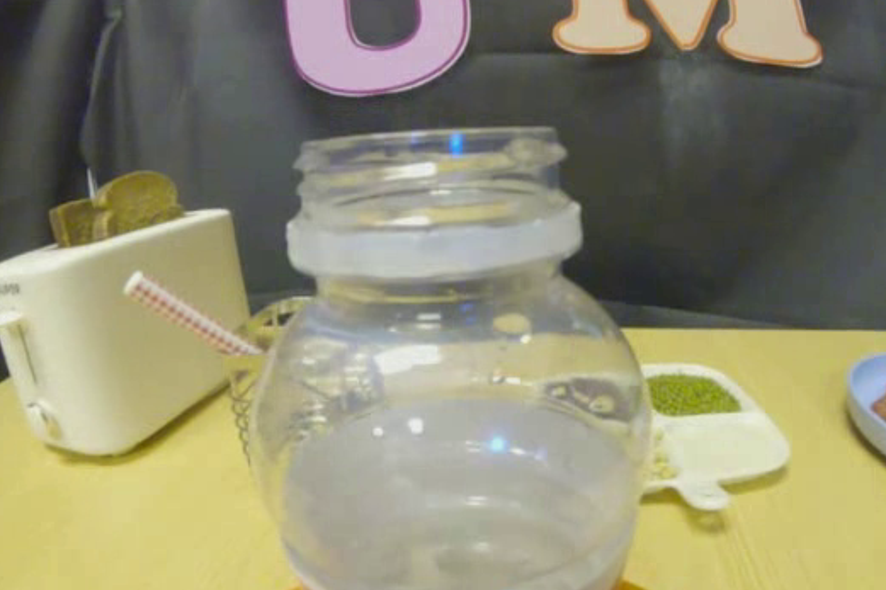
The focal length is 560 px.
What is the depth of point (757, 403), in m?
0.36
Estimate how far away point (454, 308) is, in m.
0.08
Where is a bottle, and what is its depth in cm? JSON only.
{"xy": [446, 427], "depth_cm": 7.3}
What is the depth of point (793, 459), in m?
0.29
